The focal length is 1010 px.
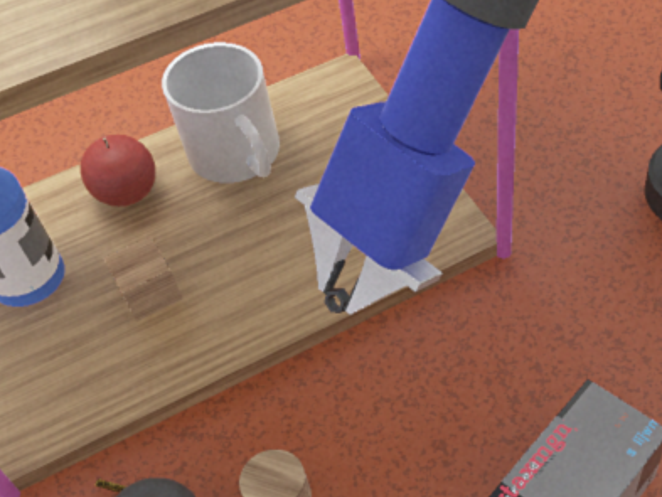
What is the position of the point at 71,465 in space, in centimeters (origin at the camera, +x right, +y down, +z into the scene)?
(-19.4, 16.4, 78.0)

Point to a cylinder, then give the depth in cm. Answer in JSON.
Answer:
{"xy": [275, 489], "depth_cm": 70.5}

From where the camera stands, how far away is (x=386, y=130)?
0.511m

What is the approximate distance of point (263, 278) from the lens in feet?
2.773

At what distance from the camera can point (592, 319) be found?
801 mm

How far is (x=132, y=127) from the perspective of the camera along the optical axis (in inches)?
39.27

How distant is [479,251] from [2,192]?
14.54 inches

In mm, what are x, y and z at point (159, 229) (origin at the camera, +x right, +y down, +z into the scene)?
(-145, -15, 891)

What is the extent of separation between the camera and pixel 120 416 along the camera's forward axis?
0.781 metres

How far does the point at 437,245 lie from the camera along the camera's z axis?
2.772 feet

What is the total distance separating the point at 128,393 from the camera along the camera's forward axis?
2.602ft

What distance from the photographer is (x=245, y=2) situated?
1.840 feet

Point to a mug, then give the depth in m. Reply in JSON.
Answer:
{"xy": [231, 127], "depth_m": 0.865}
